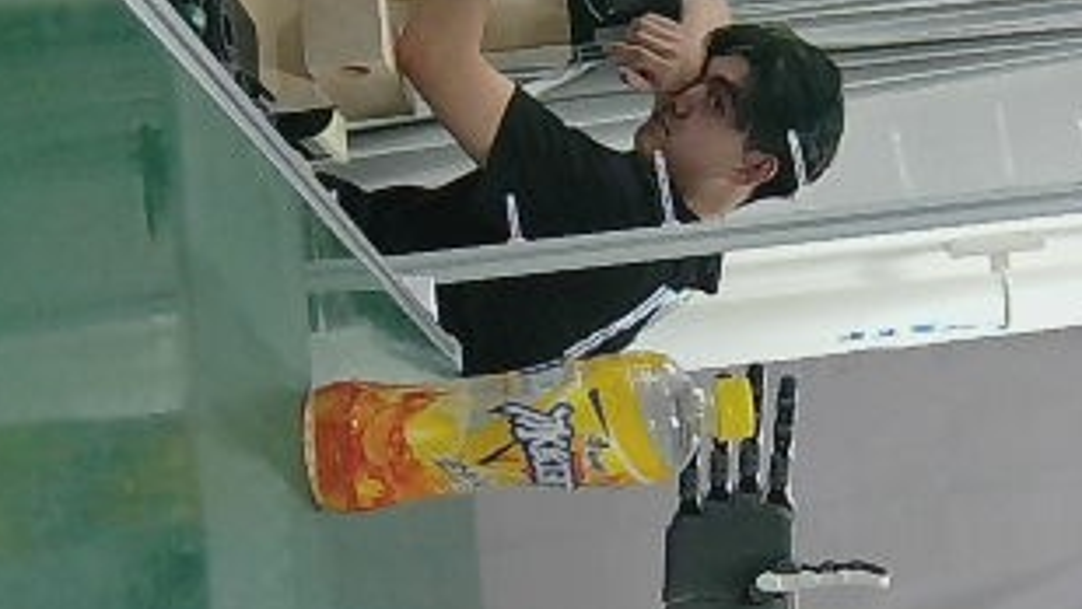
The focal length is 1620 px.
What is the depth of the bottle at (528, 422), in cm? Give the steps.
Physical span ≈ 5.7 cm
Endpoints: (524, 374), (535, 485)
Span in the image = sqrt((535 - 524)^2 + (485 - 374)^2) = 112 px
Depth = focal length * physical span / span in the image = 1620 * 5.7 / 112 = 82.4 cm
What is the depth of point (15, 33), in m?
0.455
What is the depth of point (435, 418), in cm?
80.7
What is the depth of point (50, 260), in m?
0.461
